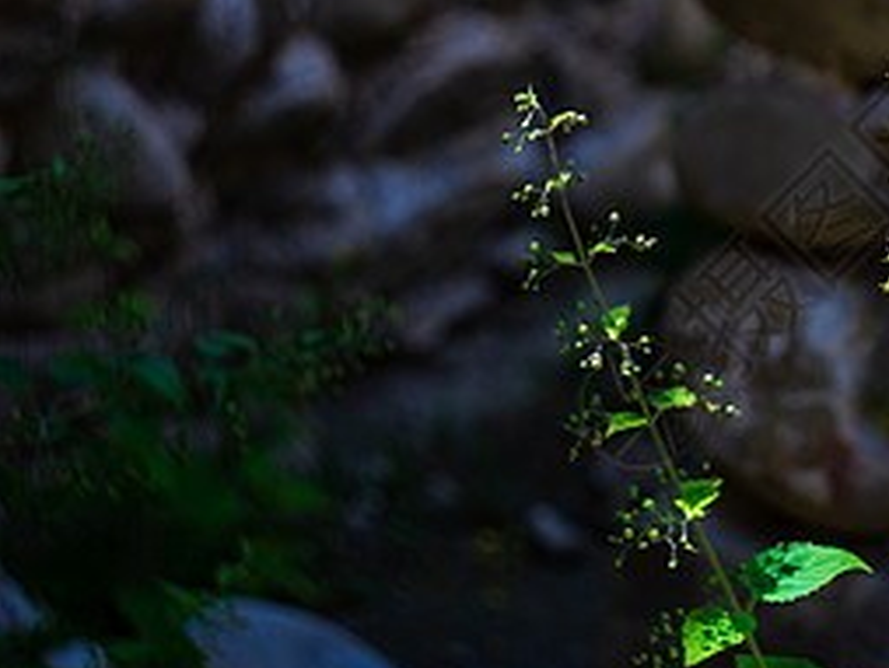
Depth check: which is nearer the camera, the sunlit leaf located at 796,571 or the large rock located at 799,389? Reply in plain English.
Comparing how far the sunlit leaf located at 796,571 and the large rock located at 799,389 are from the camera, the nearer is the sunlit leaf.
